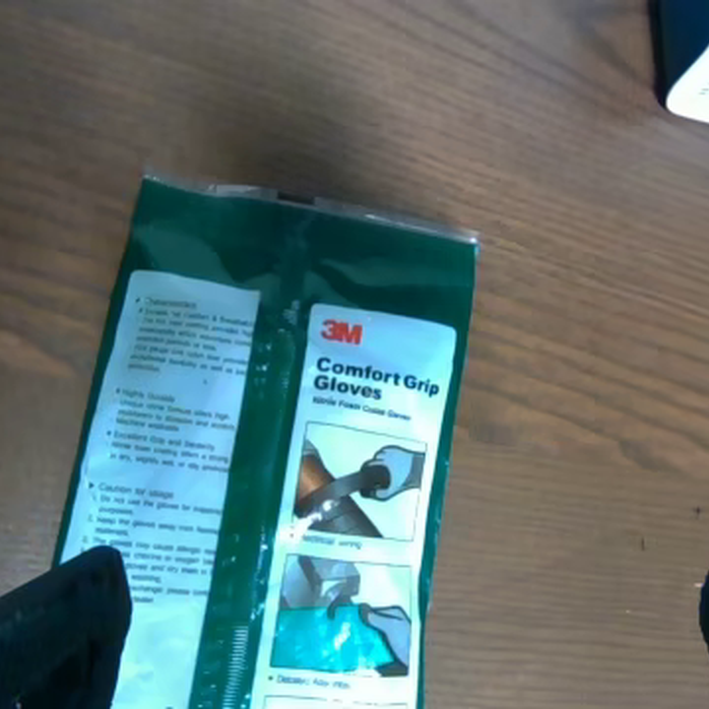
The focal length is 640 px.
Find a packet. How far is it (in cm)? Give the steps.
Location: (262, 469)
Edges: (83, 434), (443, 481)
Span in the image = sqrt((443 - 83)**2 + (481 - 434)**2) = 363 px
True span ~ 13.2 cm
Depth = focal length * true span / span in the image = 640 * 13.2 / 363 = 23.3 cm
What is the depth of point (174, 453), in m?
0.227
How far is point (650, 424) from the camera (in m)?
0.321
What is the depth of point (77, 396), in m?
0.233
